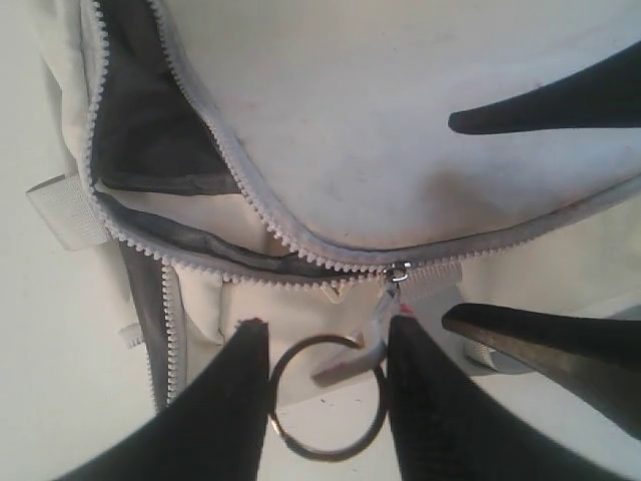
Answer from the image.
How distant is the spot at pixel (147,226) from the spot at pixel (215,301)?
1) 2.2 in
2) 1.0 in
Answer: 1
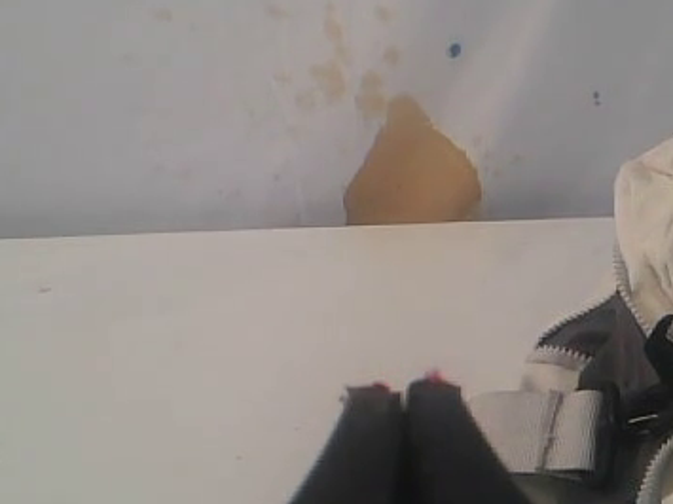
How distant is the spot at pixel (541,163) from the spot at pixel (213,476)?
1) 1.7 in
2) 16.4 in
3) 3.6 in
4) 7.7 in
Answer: 2
